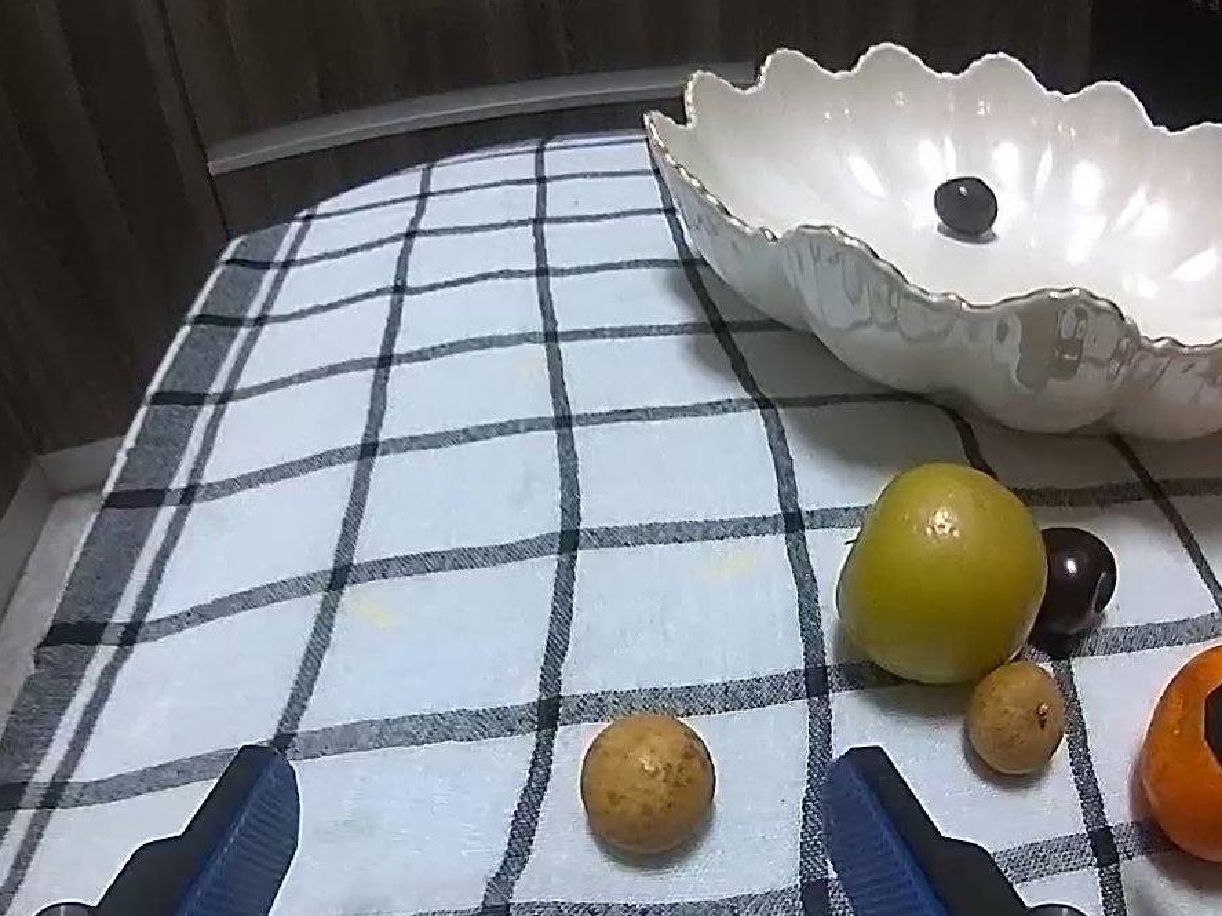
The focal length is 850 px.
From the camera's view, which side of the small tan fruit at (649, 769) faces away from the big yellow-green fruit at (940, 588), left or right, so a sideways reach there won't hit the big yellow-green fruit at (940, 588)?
left
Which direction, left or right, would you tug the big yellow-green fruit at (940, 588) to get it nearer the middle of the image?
left
